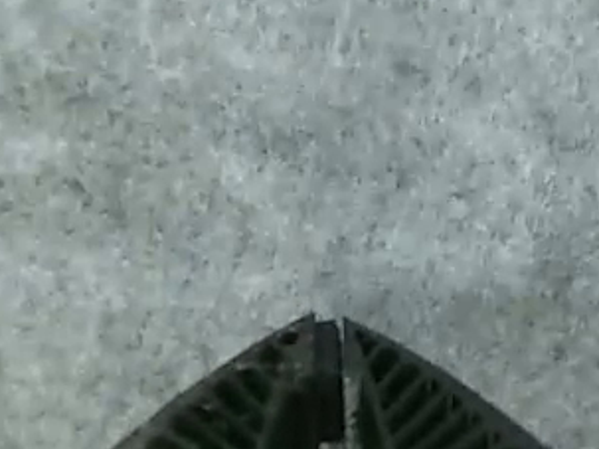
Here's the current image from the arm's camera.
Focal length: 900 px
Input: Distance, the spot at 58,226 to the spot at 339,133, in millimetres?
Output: Approximately 45 millimetres.
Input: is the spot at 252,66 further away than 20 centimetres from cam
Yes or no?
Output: no
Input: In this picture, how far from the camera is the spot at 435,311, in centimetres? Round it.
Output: 14 centimetres.
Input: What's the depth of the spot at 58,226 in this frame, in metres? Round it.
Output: 0.14 metres from the camera.
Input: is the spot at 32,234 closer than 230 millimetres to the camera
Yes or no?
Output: yes
